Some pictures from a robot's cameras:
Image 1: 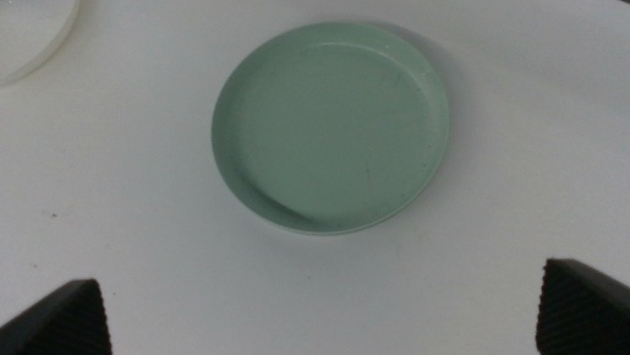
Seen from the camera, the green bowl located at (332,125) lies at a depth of 44.2 cm.
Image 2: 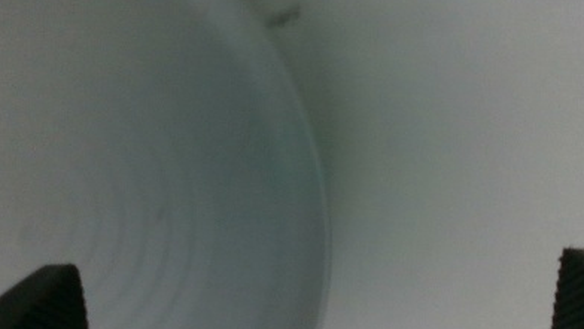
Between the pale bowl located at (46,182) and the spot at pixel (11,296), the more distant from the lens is the pale bowl located at (46,182).
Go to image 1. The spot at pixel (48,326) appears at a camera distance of 9.5 cm.
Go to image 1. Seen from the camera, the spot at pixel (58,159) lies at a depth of 45.8 cm.
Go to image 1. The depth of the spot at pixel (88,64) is 49.2 cm.
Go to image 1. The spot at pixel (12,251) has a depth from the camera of 43.1 cm.
